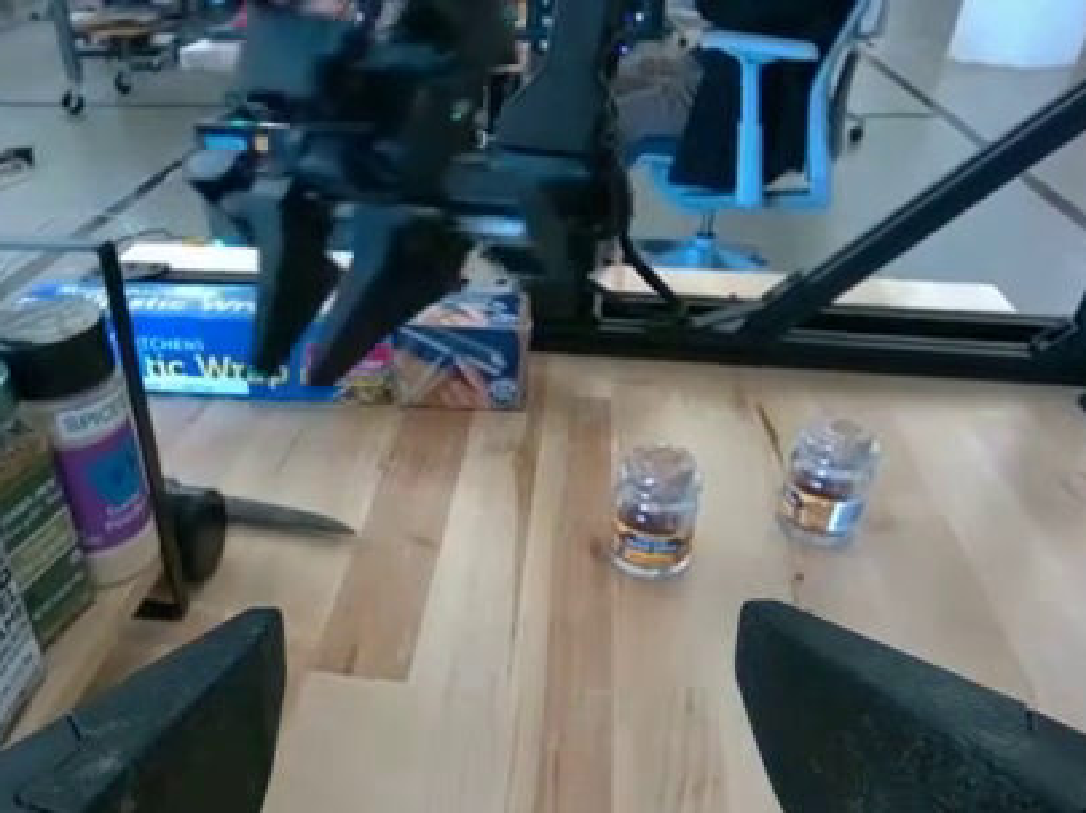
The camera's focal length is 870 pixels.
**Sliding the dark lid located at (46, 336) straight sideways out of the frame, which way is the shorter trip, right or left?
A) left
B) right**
A

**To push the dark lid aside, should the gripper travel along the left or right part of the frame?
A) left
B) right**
A

